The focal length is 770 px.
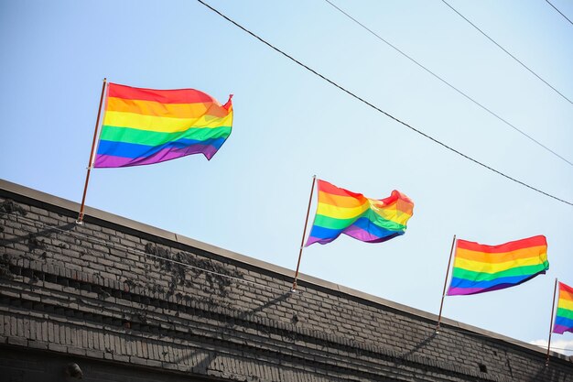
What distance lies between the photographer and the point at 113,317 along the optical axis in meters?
9.69

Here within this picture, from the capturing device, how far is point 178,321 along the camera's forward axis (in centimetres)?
1038

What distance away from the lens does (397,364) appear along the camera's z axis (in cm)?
1340

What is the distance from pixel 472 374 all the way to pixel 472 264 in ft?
6.93

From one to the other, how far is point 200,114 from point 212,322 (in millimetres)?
3005

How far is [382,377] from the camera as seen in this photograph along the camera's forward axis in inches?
513

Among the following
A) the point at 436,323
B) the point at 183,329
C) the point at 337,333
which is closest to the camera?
the point at 183,329

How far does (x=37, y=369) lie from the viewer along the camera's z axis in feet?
28.8

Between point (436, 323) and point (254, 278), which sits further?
point (436, 323)

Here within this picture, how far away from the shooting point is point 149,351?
32.4ft

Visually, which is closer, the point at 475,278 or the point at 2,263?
the point at 2,263

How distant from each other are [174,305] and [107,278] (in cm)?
108

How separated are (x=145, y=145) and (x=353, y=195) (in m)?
4.18

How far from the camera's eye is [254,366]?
436 inches

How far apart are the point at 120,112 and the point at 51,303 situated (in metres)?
2.81

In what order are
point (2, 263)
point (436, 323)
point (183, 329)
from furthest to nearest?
point (436, 323) → point (183, 329) → point (2, 263)

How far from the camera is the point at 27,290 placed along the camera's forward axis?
29.5 ft

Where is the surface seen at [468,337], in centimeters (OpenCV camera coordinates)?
(360, 290, 1517)

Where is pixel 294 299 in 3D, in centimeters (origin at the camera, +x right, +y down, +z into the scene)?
(12, 171, 1216)

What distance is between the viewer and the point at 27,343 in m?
8.67

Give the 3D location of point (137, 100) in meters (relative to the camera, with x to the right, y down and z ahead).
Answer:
(-2.07, -1.26, 10.65)

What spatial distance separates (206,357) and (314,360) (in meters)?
2.15
